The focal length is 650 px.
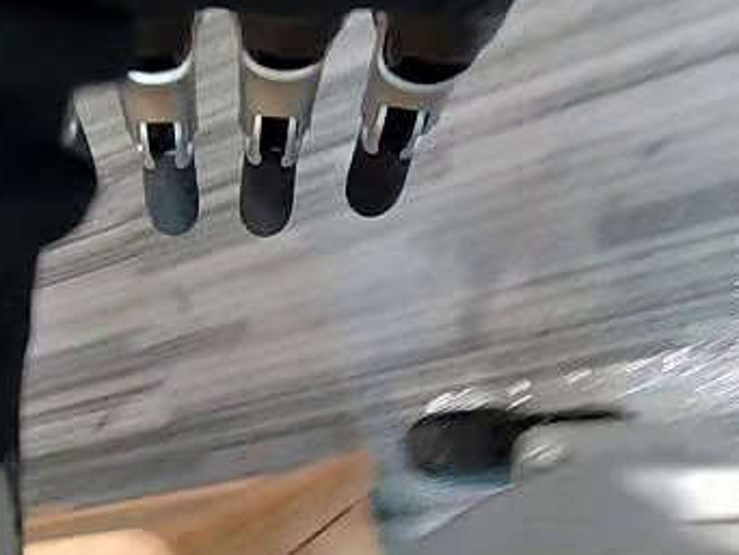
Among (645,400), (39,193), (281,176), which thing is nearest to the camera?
(39,193)

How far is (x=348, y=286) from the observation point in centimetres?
62.3

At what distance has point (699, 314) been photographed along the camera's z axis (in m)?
0.585

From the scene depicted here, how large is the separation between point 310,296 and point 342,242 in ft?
0.191

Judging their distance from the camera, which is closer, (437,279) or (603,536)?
(603,536)

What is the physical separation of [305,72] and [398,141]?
2.9 centimetres

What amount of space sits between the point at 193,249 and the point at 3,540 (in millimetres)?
616

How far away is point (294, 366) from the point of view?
24.15 inches

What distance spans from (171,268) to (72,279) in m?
0.116

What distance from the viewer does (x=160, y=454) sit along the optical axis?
2.009 feet

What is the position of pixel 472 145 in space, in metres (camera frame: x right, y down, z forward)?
(0.085, -0.112, 0.632)

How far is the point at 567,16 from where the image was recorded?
641 millimetres

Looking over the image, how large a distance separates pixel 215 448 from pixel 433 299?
0.247 metres

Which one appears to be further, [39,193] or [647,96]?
[647,96]

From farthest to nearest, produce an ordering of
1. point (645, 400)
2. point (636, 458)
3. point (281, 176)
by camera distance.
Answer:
point (645, 400) > point (636, 458) > point (281, 176)

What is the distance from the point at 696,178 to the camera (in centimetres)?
60.3

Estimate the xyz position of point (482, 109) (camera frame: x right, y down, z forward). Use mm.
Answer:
(93, -143, 637)

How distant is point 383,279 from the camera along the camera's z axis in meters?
0.620

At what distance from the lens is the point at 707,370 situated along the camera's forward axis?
22.67 inches

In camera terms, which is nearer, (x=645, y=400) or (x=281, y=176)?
(x=281, y=176)

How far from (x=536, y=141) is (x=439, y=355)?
0.649 ft

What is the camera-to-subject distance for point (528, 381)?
58.6 centimetres

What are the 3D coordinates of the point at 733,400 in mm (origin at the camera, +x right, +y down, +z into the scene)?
(278, 100, 570)
